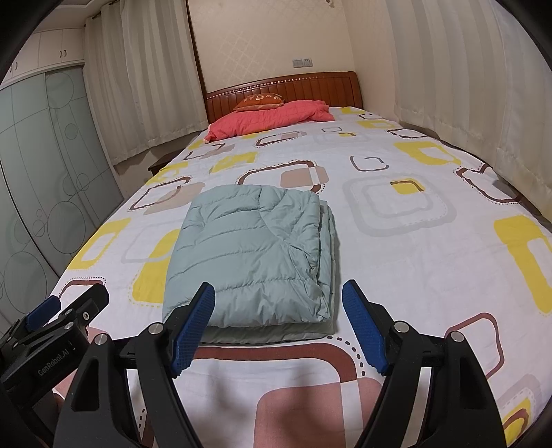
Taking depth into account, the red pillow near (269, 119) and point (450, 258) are 132.0 centimetres apart.
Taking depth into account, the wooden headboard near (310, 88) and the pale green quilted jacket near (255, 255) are 181.6 centimetres apart.
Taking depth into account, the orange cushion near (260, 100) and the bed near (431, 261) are 147.5 centimetres apart.
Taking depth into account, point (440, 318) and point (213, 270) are 28.7 centimetres apart.
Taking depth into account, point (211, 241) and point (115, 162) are 249.3 centimetres apart.
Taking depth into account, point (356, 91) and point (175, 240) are 188.3 centimetres apart.
